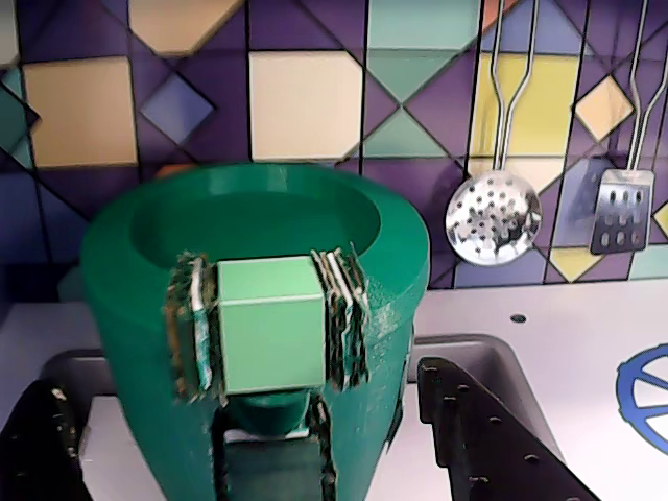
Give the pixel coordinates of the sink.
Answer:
(491,355)

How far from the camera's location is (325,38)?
12.17 inches

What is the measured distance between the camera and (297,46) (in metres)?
0.31

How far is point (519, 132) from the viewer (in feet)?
1.15

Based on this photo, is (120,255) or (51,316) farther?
(51,316)

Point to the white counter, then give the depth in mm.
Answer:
(564,313), 385 mm

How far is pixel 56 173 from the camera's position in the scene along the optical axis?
1.041ft

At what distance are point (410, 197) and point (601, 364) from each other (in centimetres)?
13.1

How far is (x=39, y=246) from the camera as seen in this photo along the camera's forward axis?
0.33m

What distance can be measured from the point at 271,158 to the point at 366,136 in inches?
1.87

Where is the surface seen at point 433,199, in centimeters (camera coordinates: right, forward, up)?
(3.9, 35.8, 2.5)

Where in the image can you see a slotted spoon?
[493,217]

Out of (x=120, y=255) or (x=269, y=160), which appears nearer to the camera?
(x=120, y=255)

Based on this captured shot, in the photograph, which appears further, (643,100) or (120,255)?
(643,100)

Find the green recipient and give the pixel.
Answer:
[157, 313]

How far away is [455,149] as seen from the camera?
34.7 centimetres

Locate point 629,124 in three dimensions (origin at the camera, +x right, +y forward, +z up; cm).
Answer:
(14.8, 36.5, 6.7)

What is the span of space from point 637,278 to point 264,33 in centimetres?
26.9

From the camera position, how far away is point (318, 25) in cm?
30.6

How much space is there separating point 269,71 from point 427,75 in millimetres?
75

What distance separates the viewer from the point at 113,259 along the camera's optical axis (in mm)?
179

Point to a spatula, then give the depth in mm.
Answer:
[623,212], 377 mm
